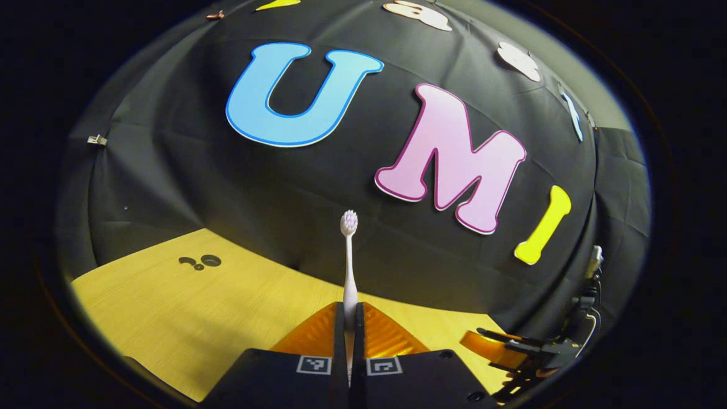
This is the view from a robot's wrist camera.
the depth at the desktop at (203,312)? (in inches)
8.2 inches.
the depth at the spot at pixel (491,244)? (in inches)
18.7 inches.
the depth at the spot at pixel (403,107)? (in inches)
14.8 inches.
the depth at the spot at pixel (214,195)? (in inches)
16.3 inches.
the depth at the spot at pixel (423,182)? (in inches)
16.6 inches.
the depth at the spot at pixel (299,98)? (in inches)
13.7 inches.
